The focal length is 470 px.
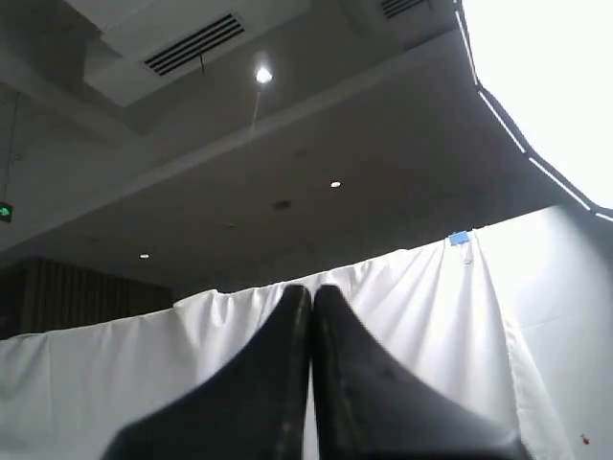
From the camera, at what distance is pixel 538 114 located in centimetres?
110.5

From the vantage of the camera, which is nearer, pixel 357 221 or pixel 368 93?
pixel 368 93

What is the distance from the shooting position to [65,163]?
3482 mm

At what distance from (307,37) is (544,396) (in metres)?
2.02

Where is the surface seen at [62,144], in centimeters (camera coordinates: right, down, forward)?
(-168.9, -46.2, 330.6)

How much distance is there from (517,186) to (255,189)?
1.91 meters

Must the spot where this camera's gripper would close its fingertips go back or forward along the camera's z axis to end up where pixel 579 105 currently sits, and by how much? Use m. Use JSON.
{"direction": "forward", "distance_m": 0.833}

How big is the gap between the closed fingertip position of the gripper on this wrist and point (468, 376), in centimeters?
115.9

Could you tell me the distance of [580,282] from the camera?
1126 millimetres

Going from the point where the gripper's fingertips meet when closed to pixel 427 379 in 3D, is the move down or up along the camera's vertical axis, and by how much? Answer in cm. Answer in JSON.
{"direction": "down", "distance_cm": 38.6}

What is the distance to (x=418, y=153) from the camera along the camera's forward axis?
10.400 ft

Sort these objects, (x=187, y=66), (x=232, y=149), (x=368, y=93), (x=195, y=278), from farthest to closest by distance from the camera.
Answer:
(x=195, y=278) → (x=232, y=149) → (x=368, y=93) → (x=187, y=66)

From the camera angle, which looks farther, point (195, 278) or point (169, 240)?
point (195, 278)

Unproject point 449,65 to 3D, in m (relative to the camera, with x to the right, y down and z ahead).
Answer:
(0.761, -0.769, 2.517)

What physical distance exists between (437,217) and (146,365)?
8.842 feet

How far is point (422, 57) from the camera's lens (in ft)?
8.25

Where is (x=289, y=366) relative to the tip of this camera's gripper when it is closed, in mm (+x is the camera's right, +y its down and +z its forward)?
(-4, -9, -44)

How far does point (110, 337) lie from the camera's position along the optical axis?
1596 millimetres

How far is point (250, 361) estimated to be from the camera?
7.8 centimetres

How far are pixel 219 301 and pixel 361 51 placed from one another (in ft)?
5.59

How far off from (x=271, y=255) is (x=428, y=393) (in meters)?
4.50

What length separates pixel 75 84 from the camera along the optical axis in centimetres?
282.7

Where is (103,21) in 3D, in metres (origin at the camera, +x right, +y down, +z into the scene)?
(-0.912, -0.853, 2.150)

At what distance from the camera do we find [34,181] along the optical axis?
3653 mm

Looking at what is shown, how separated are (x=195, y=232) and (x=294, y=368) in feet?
13.41

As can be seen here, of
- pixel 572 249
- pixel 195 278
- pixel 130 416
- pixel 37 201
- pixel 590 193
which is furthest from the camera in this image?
pixel 195 278
